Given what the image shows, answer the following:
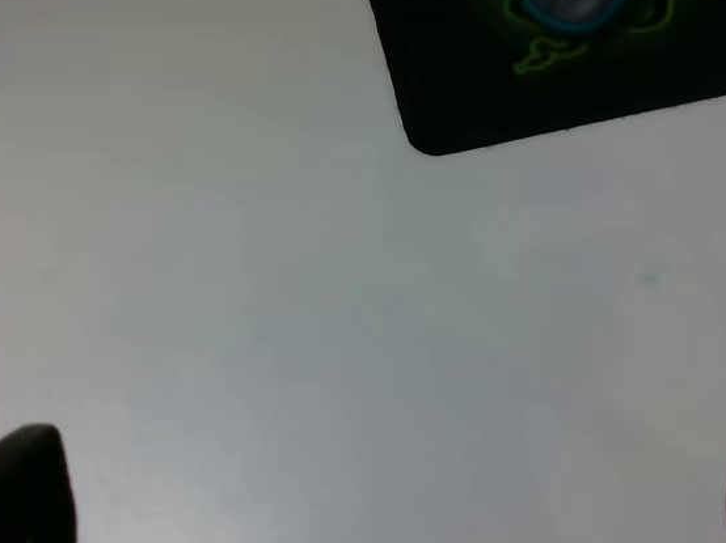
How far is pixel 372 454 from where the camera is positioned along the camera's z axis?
362 mm

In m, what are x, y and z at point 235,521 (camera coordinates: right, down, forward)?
(-0.056, 0.111, 0.353)

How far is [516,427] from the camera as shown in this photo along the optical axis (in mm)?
362

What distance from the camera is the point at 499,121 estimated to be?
456mm

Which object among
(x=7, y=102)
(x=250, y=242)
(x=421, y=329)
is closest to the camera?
(x=421, y=329)

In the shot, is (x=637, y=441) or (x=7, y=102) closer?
(x=637, y=441)

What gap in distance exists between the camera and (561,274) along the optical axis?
401 millimetres

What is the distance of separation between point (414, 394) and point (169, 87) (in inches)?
10.06

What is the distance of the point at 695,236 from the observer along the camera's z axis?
0.41 meters

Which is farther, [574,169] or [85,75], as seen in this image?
[85,75]

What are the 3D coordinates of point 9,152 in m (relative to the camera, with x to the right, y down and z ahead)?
(-0.210, -0.071, 0.480)

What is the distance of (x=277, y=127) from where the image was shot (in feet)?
1.55

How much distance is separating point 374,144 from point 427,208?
5.6 centimetres

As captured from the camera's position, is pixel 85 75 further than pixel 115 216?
Yes

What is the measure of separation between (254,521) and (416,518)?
7.1 centimetres

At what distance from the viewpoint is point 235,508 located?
0.36m

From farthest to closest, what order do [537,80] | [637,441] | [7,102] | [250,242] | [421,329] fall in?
[7,102], [537,80], [250,242], [421,329], [637,441]

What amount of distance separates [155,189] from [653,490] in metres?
0.38

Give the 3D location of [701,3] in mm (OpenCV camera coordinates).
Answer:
(207, -164, 490)

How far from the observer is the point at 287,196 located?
444 mm

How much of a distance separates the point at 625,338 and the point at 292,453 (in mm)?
167

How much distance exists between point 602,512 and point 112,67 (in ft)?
1.27

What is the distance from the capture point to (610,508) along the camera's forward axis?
1.117 ft
